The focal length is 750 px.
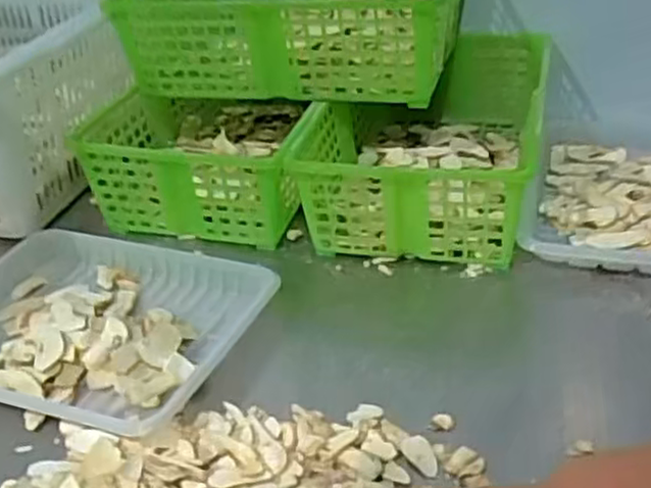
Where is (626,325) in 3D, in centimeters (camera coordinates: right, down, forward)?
(24.3, 6.5, 59.5)

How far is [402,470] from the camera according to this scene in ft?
1.596

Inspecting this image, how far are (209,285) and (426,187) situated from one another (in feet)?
0.688

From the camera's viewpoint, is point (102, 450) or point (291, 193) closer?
point (102, 450)

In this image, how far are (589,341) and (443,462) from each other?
17.9 centimetres

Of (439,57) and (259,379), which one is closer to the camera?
(259,379)

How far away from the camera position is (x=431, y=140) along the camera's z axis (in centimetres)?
81.5

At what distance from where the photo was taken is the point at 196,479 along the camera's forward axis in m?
0.486

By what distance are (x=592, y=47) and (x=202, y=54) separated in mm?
445

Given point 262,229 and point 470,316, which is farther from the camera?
point 262,229

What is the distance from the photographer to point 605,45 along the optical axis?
870mm

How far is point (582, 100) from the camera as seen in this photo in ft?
2.943

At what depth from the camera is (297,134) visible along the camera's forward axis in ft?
2.351

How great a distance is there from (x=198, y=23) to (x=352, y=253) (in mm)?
280

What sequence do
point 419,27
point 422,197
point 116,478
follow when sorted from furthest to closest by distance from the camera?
point 419,27, point 422,197, point 116,478

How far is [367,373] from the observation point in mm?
575

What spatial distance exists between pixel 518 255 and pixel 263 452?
296 mm

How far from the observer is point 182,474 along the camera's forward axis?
0.481 meters

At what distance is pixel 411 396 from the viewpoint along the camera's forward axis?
0.574 meters

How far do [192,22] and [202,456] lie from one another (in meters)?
0.452

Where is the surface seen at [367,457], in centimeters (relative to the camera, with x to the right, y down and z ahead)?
(2.9, 14.3, 49.6)

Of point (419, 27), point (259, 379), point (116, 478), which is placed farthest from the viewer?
point (419, 27)

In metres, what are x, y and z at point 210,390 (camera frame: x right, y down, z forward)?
(-0.089, 0.113, 0.578)
